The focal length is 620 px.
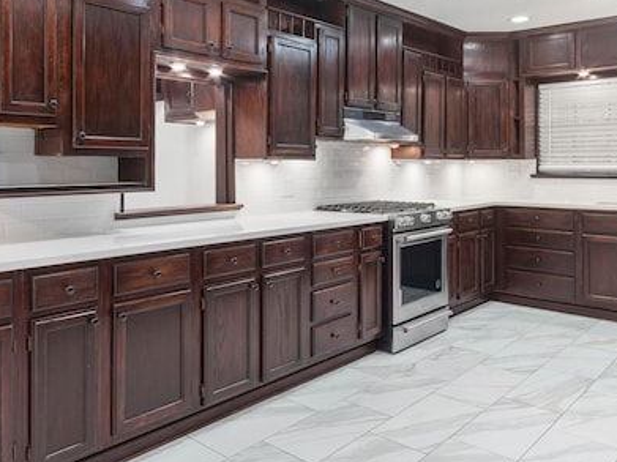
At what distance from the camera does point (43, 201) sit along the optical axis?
2.94 m

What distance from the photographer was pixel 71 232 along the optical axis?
3066mm

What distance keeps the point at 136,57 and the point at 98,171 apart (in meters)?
0.64

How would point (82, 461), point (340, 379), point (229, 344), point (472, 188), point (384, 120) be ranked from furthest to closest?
point (472, 188) → point (384, 120) → point (340, 379) → point (229, 344) → point (82, 461)

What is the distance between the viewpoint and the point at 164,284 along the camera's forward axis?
2.80m

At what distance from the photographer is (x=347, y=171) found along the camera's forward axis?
5.07 m

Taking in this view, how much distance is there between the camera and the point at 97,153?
282 cm

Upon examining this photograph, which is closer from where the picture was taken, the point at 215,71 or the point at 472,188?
the point at 215,71

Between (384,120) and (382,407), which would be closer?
(382,407)

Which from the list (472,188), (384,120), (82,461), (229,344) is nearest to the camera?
(82,461)

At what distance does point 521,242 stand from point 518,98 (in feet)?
4.58

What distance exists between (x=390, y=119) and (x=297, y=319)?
2.05 m

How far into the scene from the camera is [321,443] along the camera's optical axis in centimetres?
292

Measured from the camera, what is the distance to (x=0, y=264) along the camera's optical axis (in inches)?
86.2

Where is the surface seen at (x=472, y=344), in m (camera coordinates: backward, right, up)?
(-4.53, 1.19, -0.83)

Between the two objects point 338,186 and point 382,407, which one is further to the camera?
point 338,186

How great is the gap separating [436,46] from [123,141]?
153 inches

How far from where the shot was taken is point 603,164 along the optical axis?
5721mm

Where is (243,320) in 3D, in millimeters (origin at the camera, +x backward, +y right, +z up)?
(-3251, -344, -475)

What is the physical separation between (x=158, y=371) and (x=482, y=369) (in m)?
2.15

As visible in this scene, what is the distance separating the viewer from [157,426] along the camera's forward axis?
2836mm

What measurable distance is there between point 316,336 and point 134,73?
185cm

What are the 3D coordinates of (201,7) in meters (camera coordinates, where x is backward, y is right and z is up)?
(-3.35, -0.59, 1.23)
